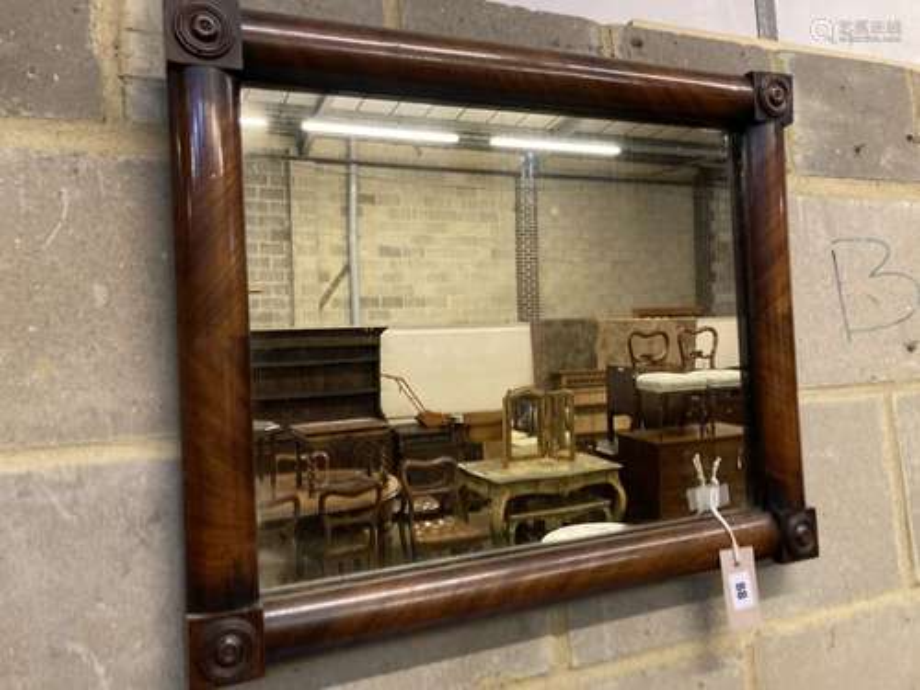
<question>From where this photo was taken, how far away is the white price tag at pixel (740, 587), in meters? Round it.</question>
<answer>It's roughly 0.94 meters from the lens.</answer>
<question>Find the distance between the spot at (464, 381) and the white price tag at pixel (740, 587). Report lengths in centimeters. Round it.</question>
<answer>Around 34 centimeters.</answer>
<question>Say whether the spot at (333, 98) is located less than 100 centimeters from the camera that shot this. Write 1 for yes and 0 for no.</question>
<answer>1</answer>
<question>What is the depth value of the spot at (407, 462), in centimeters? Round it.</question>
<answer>The camera is 90 centimeters from the spot at (407, 462).</answer>
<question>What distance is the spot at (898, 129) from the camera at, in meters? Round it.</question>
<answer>Approximately 1.12 meters.</answer>
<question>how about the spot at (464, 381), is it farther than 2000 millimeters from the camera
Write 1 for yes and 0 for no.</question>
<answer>0</answer>
